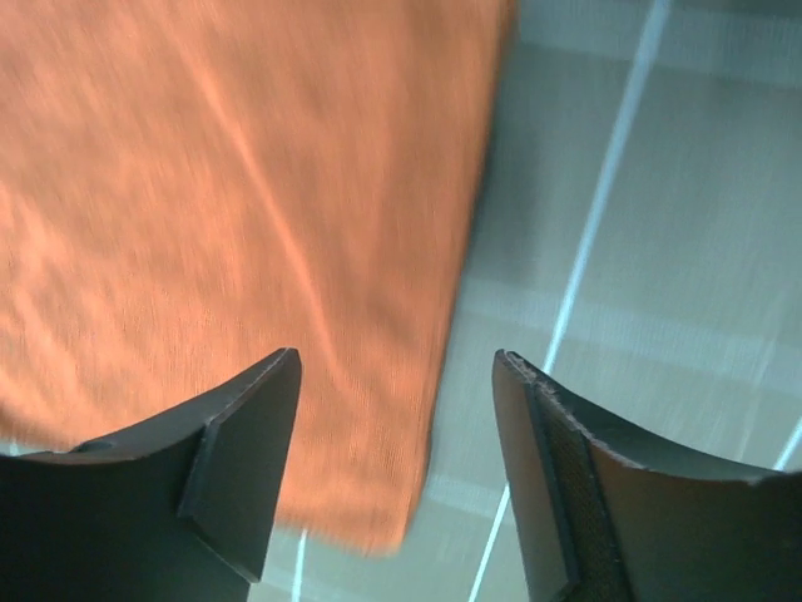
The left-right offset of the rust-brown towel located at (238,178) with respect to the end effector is 0.072 m left.
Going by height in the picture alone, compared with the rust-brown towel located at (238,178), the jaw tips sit lower.
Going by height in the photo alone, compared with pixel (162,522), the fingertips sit higher.
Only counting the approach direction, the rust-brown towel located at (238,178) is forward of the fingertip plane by 0.103 m.
